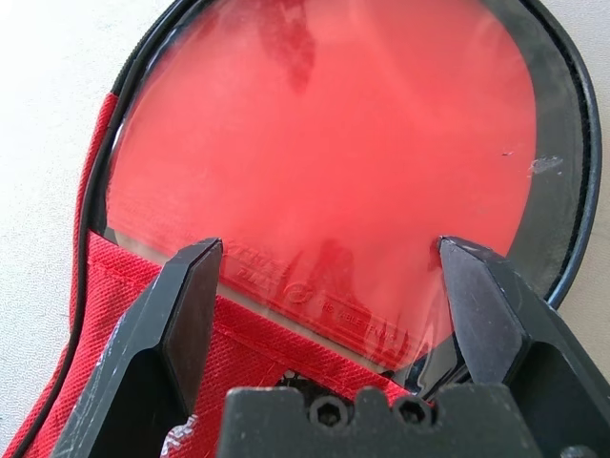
[request] Tell me the distance between the camera and the paddle at column 324, row 143.
[reply] 14.4 centimetres
[request] Compute the norm of the vector from the paddle at column 324, row 143 to the spot at pixel column 222, row 102.
[reply] 4.5 centimetres
[request] need distance the spot at pixel column 100, row 57 to the spot at pixel column 113, row 190
[reply] 8.0 centimetres
[request] Camera-to-spot at pixel column 315, row 162 range?
[reply] 14.2 centimetres
[request] What's the depth of the spot at pixel column 232, row 418 in this frame?
[reply] 5.6 centimetres
